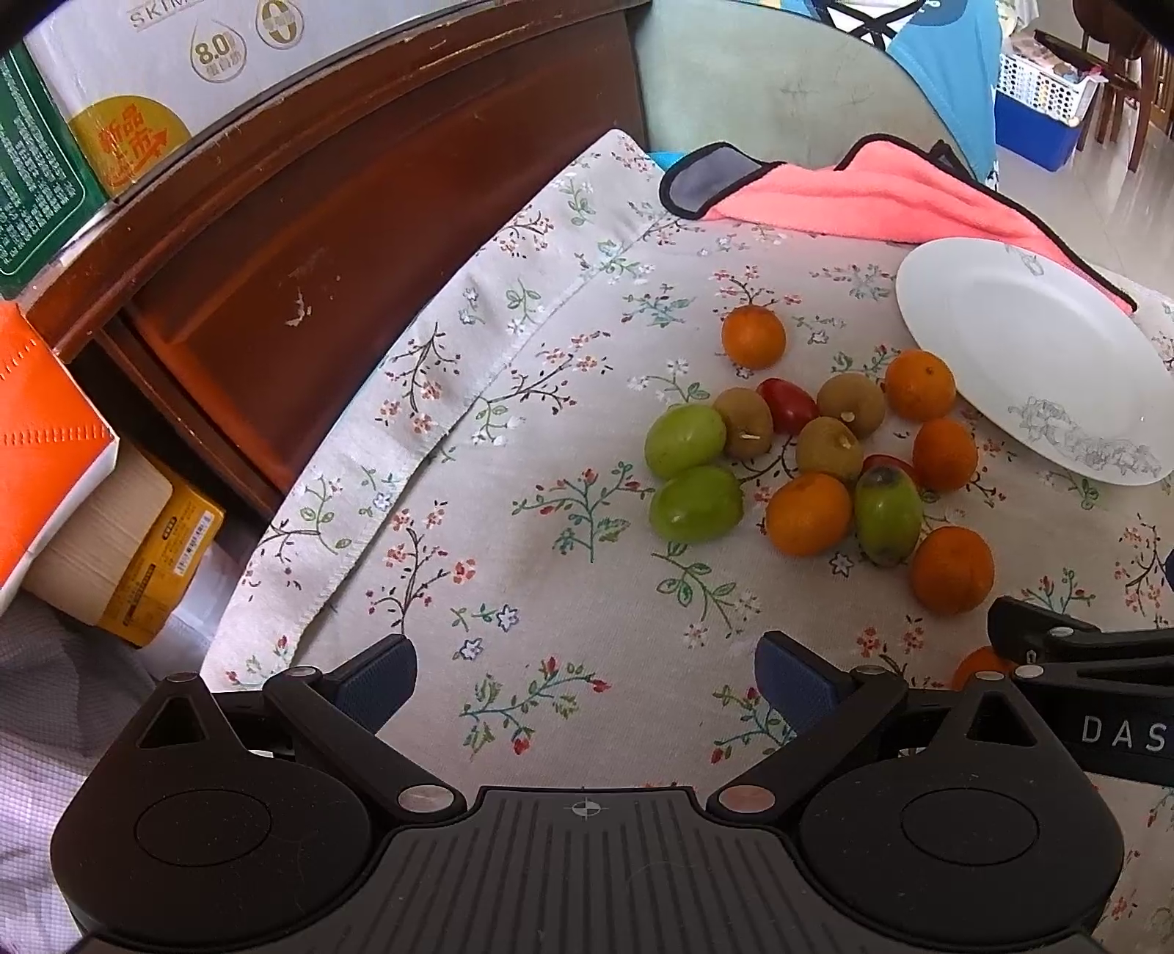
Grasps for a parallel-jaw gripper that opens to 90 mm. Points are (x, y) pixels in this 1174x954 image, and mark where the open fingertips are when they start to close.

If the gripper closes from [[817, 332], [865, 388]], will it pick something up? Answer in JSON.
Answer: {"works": false, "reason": "misses"}

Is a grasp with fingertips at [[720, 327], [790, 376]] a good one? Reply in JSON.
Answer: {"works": true}

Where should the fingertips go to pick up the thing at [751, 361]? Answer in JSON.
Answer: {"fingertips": [[712, 389], [787, 317]]}

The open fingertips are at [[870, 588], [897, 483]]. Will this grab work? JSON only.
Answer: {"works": true}

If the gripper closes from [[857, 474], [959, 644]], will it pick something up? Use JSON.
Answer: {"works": false, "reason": "blocked"}

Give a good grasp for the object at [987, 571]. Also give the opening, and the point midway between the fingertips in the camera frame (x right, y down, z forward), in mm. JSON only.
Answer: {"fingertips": [[857, 600], [918, 482]], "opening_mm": 61, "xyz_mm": [114, 11, 185]}

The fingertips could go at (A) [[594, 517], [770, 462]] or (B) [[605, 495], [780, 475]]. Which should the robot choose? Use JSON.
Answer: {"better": "B", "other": "blocked"}

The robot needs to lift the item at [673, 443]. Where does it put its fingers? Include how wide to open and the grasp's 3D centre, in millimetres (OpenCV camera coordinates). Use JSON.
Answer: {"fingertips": [[621, 493], [765, 478]], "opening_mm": 58, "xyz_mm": [41, -9, 214]}

